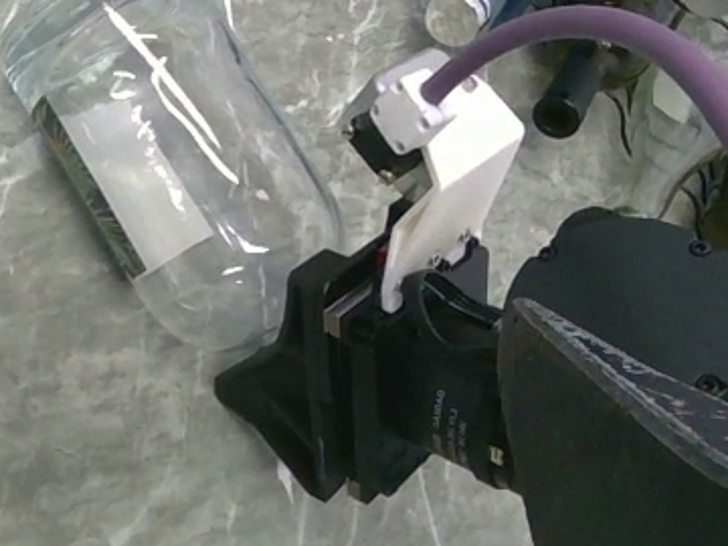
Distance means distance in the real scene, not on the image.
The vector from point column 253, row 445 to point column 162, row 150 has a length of 14.0 centimeters.
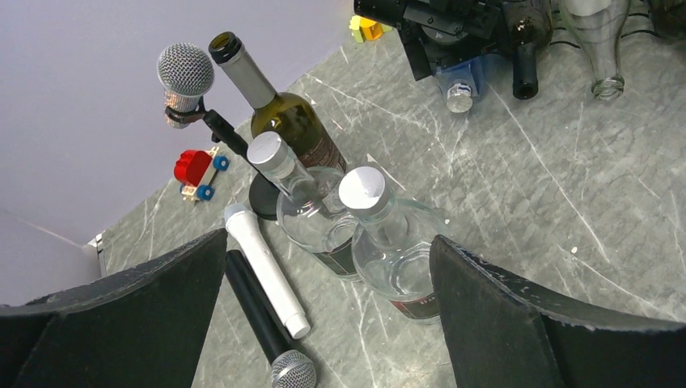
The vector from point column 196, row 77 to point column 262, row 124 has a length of 7.5 centimeters.
